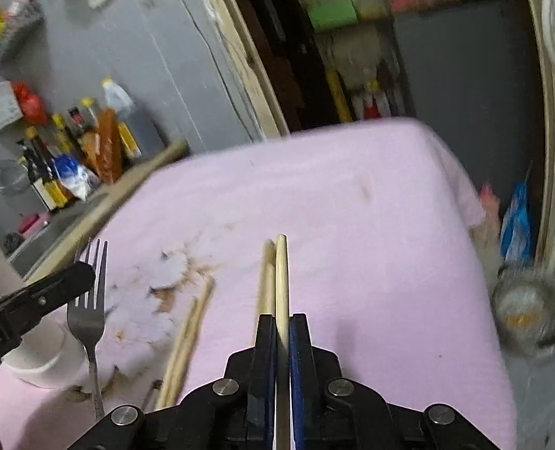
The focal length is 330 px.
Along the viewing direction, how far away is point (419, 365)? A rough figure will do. About 0.13 metres.
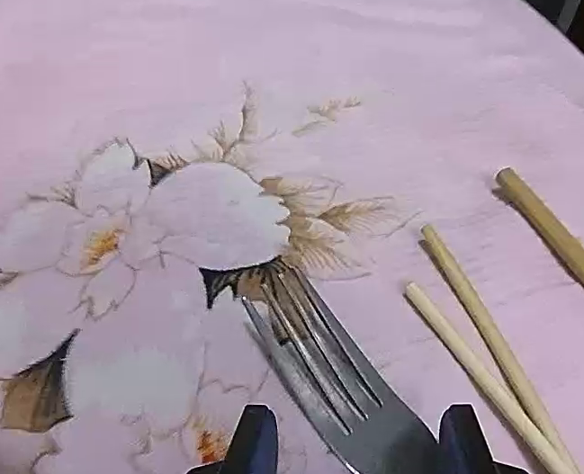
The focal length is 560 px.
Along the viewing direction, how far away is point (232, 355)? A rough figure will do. About 0.14 metres.
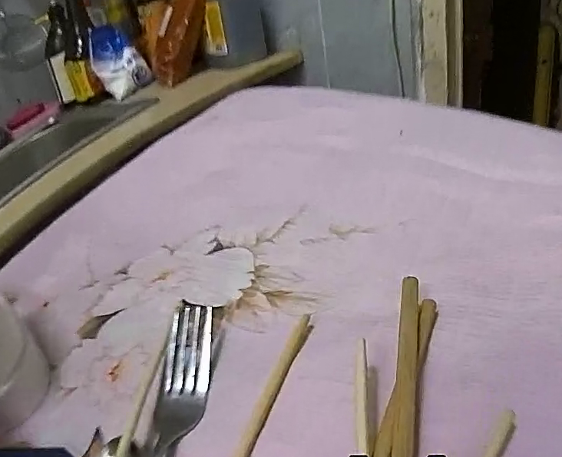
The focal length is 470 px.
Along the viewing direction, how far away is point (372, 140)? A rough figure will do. About 0.37 metres.
